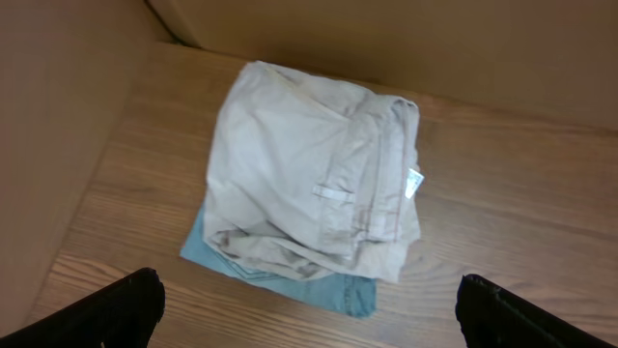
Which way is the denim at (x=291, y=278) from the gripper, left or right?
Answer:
Left!
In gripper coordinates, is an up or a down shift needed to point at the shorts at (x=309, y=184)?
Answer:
Down.
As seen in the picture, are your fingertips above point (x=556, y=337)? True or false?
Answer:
True.
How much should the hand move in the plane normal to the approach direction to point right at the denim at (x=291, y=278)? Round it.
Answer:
1 inch to the left, 8 inches down.
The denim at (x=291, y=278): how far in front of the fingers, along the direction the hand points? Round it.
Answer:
About 9 inches.
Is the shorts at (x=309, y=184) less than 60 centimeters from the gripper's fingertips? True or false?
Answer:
true
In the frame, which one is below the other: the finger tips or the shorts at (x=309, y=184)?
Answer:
The finger tips appear below the shorts at (x=309, y=184) in the frame.
